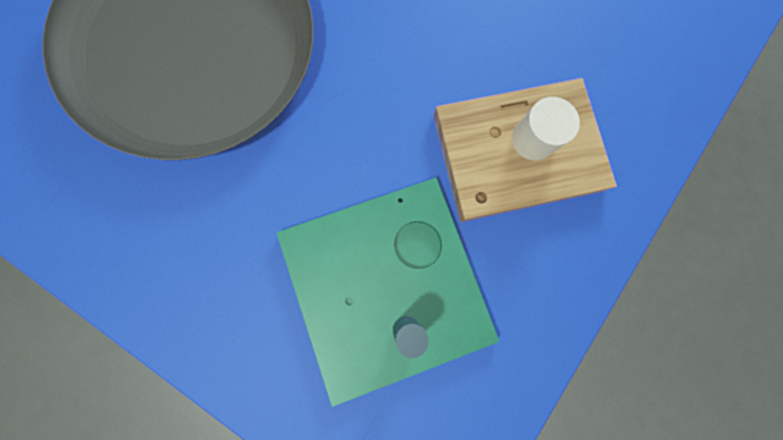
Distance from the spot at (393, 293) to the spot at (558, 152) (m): 0.173 metres
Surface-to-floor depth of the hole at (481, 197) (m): 0.011 metres
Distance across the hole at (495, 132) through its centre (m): 0.010 metres
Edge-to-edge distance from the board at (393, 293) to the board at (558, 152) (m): 0.007 metres
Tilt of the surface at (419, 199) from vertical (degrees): 90 deg
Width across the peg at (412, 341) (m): 0.021 metres
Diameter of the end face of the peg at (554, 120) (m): 0.036 metres
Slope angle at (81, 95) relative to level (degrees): 37 deg
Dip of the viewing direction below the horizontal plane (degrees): 81 deg
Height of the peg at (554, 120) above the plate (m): 0.035 metres
